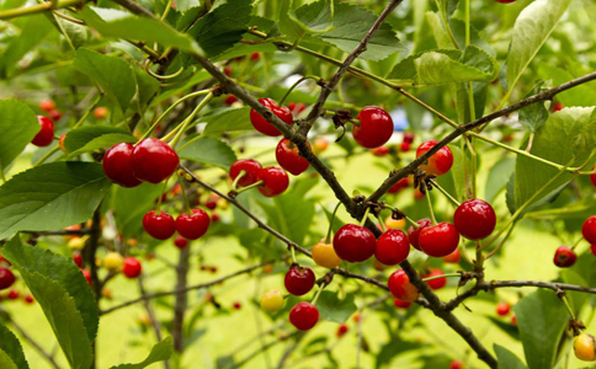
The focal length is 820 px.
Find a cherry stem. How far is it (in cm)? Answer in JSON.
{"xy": [169, 111], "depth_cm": 37.0}
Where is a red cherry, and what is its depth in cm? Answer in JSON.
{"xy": [154, 160], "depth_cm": 33.4}
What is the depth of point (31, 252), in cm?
36.4
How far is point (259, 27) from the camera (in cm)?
37.4
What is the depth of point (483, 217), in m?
0.357
